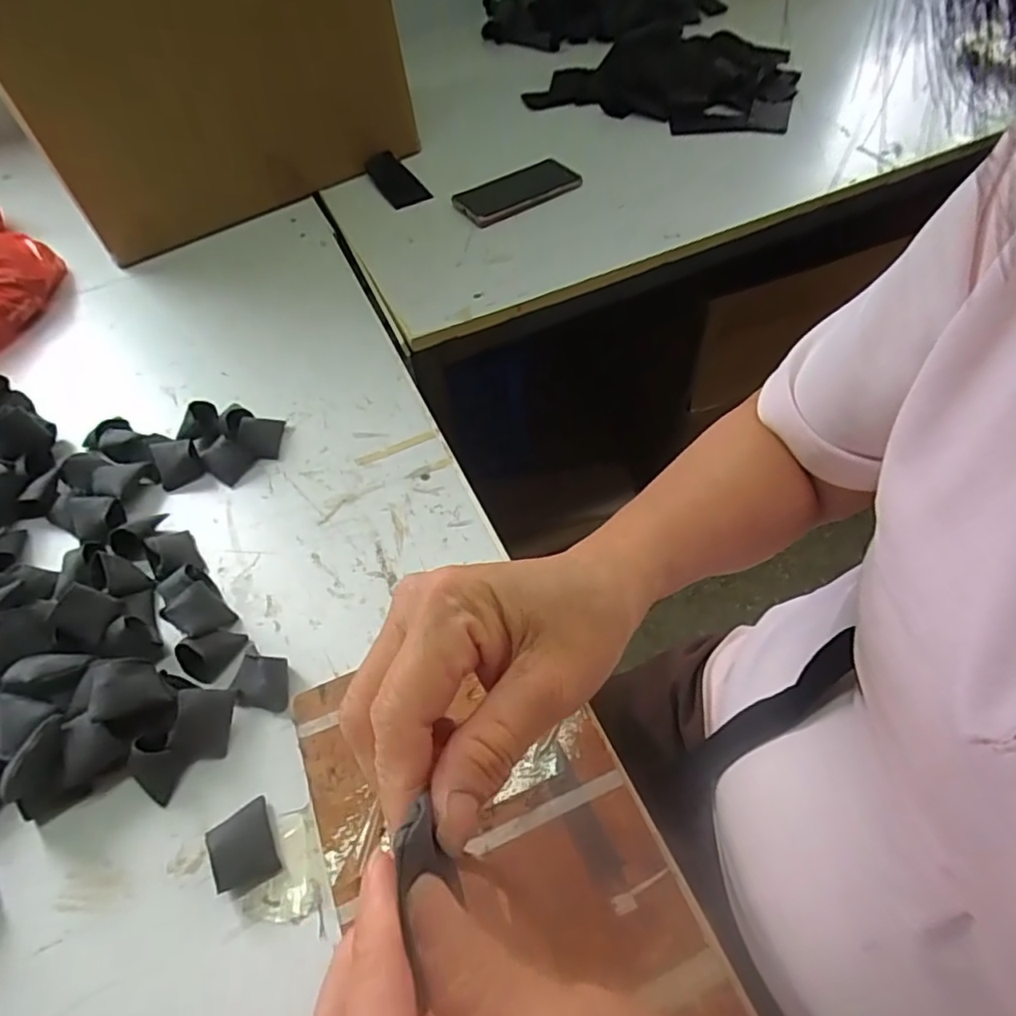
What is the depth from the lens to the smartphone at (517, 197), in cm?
79.4
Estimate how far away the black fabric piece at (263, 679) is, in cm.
42.7
